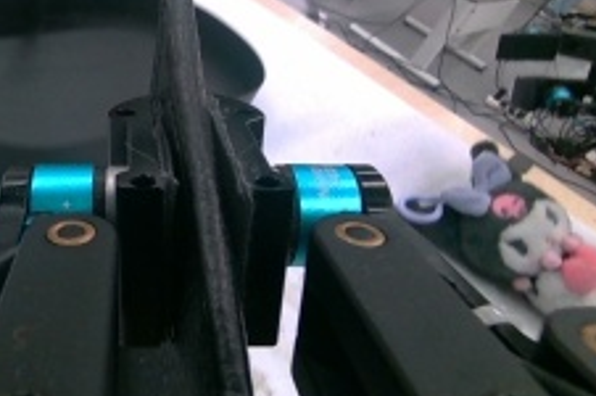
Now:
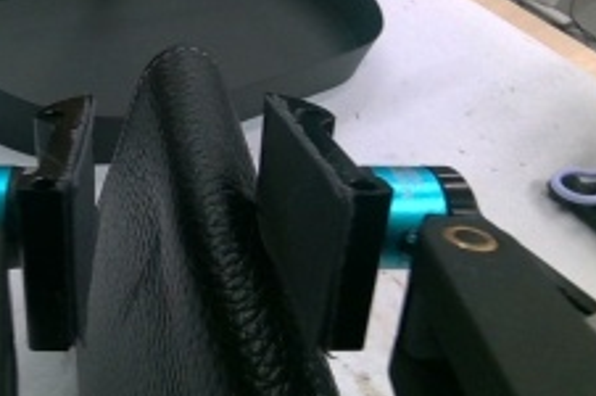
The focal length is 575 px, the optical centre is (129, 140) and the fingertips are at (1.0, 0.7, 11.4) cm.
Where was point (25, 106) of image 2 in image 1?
out of view
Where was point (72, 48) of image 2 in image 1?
[1, 91]
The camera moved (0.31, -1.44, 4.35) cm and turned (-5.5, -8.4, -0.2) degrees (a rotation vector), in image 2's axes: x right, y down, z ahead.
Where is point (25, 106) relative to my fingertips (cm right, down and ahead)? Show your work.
Same point in image 1: out of view, so can't triangulate
Estimated depth: about 23.1 cm
Right of the camera = (x - centre x) * depth / focal length = (25 - 129) * 23.1 / 575 = -4.2 cm
Down from the camera = (y - centre y) * depth / focal length = (106 - 140) * 23.1 / 575 = -1.4 cm
Offset = (right, down, depth) - fingertips = (-4.2, -1.4, 23.1) - (1.0, 0.7, 11.4) = (-5.2, -2.1, 11.7) cm
Between the fingers? no
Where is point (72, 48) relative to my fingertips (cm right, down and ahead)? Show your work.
Same point in image 1: (1, 91)
Lens distortion: small, but there's too little parallax to triangulate reliably
Estimated depth: about 30.9 cm
Right of the camera = (x - centre x) * depth / focal length = (72 - 129) * 30.9 / 575 = -3.1 cm
Down from the camera = (y - centre y) * depth / focal length = (48 - 140) * 30.9 / 575 = -4.9 cm
Offset = (right, down, depth) - fingertips = (-3.1, -4.9, 30.9) - (1.0, 0.7, 11.4) = (-4.1, -5.6, 19.5) cm
Between the fingers? no
